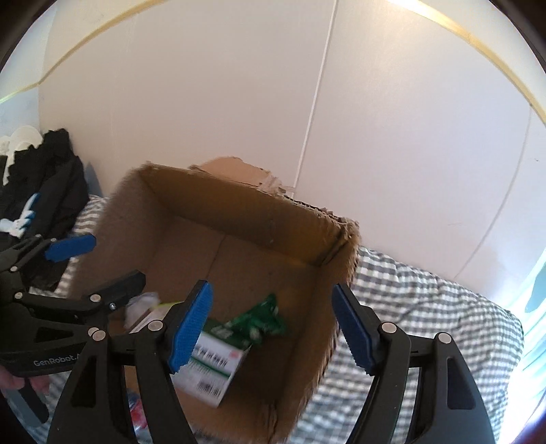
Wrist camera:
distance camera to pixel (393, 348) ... 57 mm
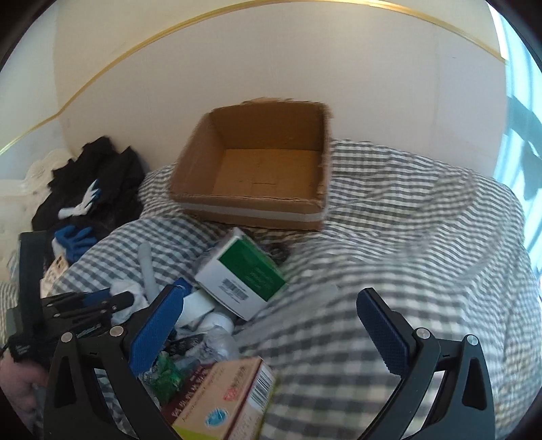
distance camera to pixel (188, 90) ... 405 mm
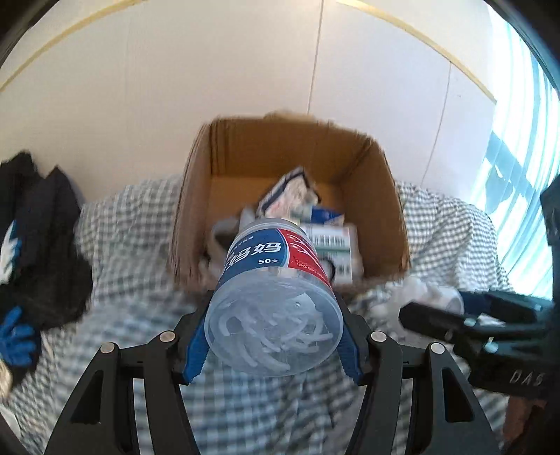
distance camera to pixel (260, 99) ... 348 mm
